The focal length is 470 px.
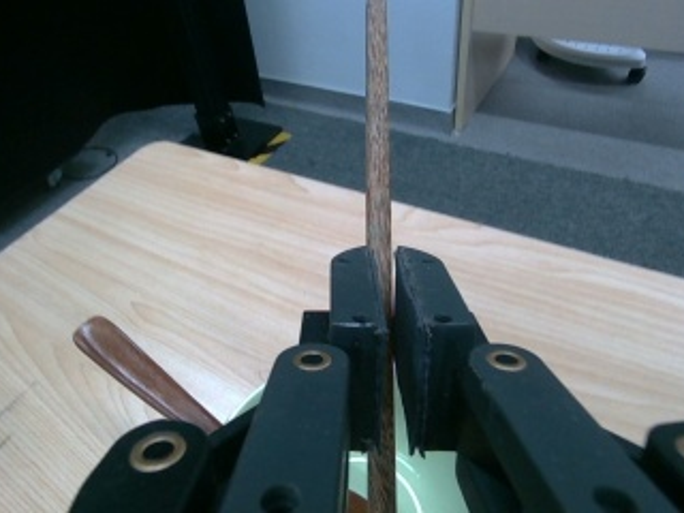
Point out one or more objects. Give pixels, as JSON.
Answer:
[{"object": "chopstick", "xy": [379, 161]}]

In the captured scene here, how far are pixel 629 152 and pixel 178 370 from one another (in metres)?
1.46

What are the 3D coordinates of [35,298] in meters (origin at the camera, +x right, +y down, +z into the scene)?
(-0.244, 0.033, 0.365)

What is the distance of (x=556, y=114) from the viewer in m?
1.52

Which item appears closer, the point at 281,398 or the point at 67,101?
the point at 281,398

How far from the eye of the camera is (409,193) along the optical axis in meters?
1.33

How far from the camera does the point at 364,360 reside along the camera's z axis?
0.256 feet

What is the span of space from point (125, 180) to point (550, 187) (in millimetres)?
1151

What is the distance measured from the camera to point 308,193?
42.1 centimetres

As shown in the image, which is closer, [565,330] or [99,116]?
[565,330]

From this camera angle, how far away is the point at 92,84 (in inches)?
49.86

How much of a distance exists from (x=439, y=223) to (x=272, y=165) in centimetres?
119.0

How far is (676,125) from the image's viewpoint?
1.41 m

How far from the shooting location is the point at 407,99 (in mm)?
1533

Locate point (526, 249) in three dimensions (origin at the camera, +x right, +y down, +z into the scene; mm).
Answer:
(139, -6, 349)

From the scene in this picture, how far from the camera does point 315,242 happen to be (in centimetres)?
37.7

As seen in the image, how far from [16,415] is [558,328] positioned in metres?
0.35
